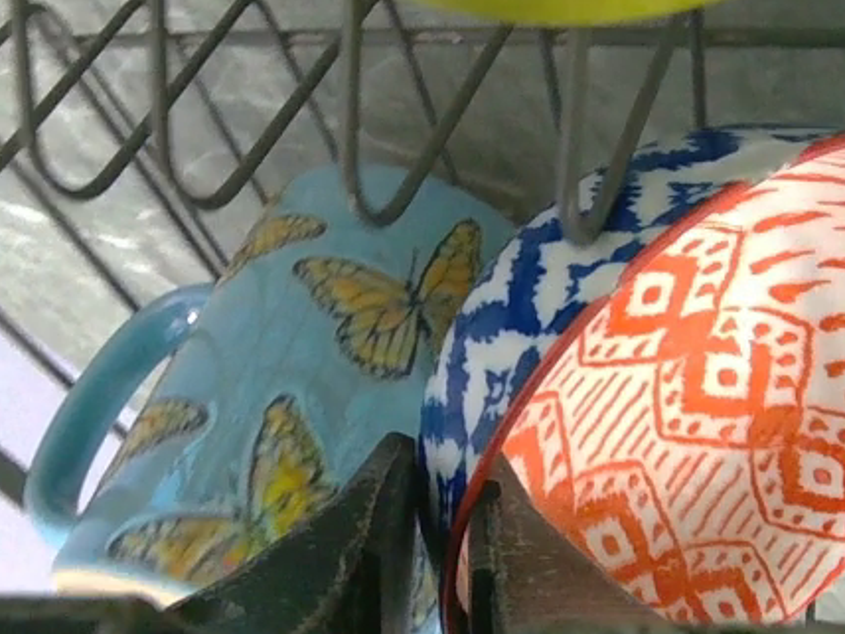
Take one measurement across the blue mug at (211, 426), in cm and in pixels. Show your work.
Physical size ≈ 11.8 cm
Edge pixels: (55, 558), (480, 202)
Size in the image = √((480 − 55)² + (558 − 202)²) = 554 px
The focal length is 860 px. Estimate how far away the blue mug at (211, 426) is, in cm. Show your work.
Depth = focal length × physical size ÷ size in the image = 860 × 11.8 ÷ 554 = 18.3 cm
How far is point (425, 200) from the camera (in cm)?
19.8
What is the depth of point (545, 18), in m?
0.088
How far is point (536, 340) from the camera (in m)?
0.105
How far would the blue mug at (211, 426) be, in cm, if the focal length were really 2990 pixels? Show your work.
Depth = focal length × physical size ÷ size in the image = 2990 × 11.8 ÷ 554 = 63.7 cm
